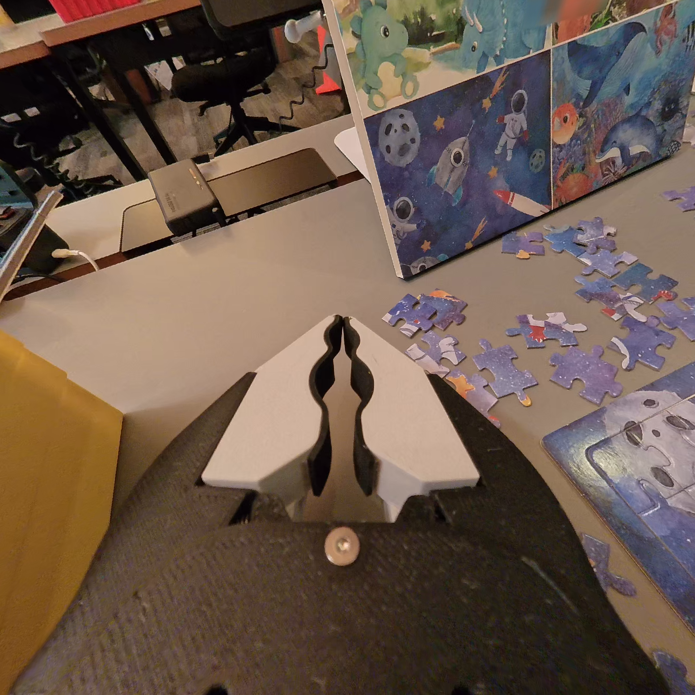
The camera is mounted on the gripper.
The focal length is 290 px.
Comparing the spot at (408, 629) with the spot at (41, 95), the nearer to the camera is the spot at (408, 629).
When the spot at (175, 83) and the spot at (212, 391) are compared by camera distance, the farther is the spot at (175, 83).
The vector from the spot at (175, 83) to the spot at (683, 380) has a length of 218 centimeters.
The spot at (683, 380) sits 17 centimeters from the camera.
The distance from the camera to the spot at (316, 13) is 18 centimeters.
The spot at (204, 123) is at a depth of 238 centimeters.
